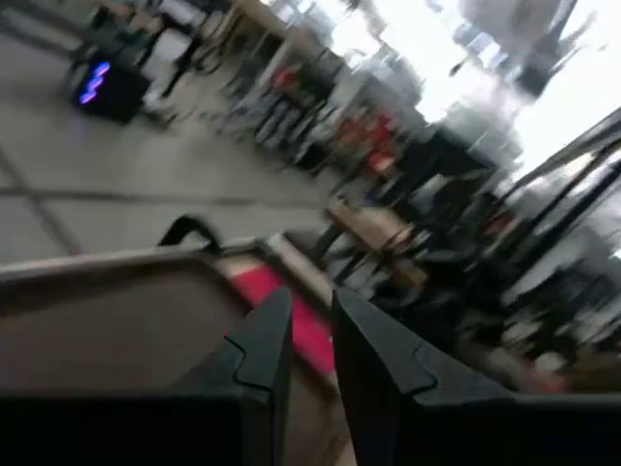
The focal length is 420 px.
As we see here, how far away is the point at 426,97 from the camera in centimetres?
481.5

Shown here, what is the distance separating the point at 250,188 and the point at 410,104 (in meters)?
2.258

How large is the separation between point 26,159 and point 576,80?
4590 mm

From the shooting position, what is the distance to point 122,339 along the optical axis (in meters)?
0.448

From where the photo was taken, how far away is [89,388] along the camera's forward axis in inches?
13.63

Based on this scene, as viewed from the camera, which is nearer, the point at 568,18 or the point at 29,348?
the point at 29,348

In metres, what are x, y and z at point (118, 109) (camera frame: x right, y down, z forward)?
(-1.454, -0.933, 3.062)

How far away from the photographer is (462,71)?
465.7cm

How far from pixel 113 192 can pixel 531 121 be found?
158.12 inches

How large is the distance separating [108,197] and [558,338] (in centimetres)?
225.7

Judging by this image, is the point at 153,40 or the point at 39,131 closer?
the point at 39,131

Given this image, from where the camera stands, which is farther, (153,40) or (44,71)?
(153,40)

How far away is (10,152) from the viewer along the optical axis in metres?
1.986

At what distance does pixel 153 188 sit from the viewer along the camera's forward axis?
2.625 meters

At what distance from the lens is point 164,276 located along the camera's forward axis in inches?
23.62

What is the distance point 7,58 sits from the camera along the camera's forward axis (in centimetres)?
280.8

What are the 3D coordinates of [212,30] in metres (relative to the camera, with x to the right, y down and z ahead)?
(-0.888, -1.829, 3.731)

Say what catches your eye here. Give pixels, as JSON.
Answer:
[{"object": "napkin", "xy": [295, 315]}]
